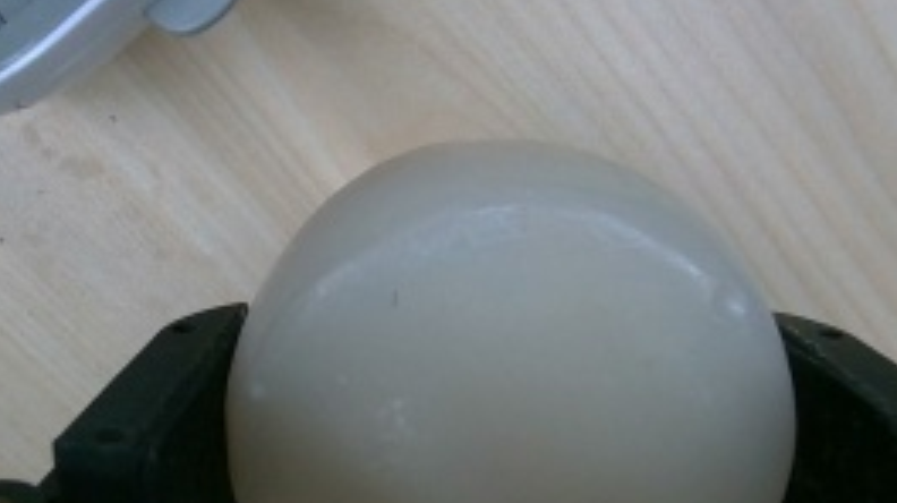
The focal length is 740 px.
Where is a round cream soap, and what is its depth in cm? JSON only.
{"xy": [514, 426], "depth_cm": 7.7}
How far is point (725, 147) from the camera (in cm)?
19.7
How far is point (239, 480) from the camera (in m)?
0.084
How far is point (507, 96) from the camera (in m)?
0.188
